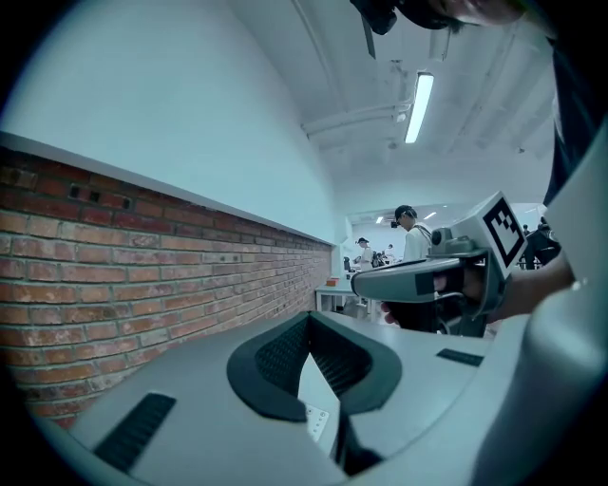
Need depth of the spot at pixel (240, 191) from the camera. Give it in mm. 632
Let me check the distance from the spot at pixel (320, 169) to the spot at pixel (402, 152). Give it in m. 1.870
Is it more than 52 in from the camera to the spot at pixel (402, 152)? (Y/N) Y.
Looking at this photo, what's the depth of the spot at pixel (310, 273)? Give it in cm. 177.1
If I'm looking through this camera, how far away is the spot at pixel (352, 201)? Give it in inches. 116.2
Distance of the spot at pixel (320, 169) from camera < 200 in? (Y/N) Y.
